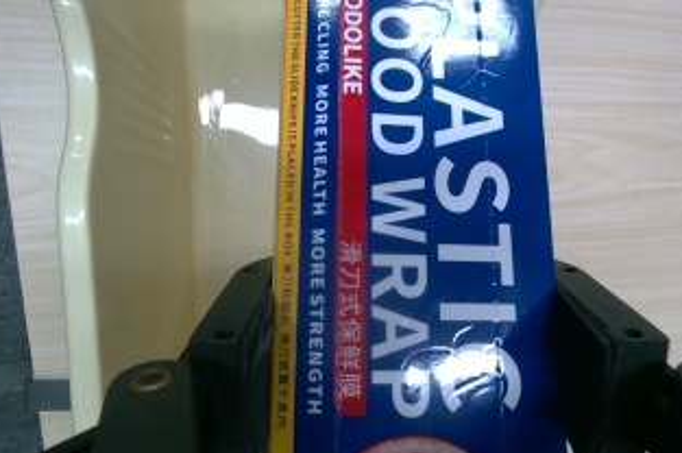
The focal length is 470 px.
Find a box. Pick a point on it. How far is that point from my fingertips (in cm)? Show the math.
Where the fingertips would meet: pixel (397, 293), depth: about 11.4 cm
Box: pixel (417, 436), depth: about 8.3 cm
Forward = object depth - fingertip depth = 8.3 - 11.4 = -3.1 cm
Right of the fingertips: about 0.1 cm
Down from the fingertips: about 2.3 cm
Total distance = sqrt(forward^2 + right^2 + down^2) = sqrt((-3.1)^2 + 0.1^2 + 2.3^2) = 3.9 cm
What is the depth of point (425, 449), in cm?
8.2
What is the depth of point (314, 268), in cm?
8.9
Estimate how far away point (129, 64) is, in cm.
19.7
